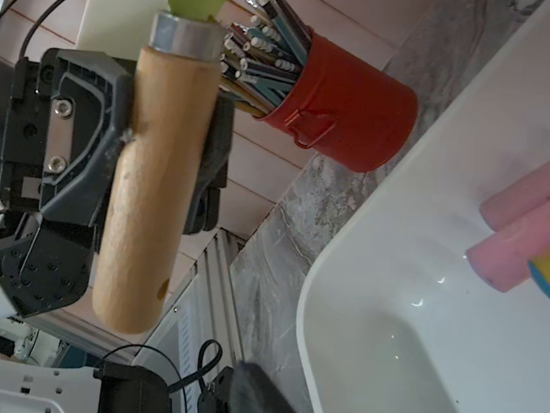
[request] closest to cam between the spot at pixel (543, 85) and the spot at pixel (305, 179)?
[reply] The spot at pixel (543, 85).
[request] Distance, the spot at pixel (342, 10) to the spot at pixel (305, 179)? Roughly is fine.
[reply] Approx. 18 cm.
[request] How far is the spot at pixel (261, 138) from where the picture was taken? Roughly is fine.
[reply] Approx. 59 cm.
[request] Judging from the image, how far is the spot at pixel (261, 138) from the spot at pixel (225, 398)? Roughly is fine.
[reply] Approx. 29 cm.
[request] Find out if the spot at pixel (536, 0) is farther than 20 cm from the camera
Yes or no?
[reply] Yes.
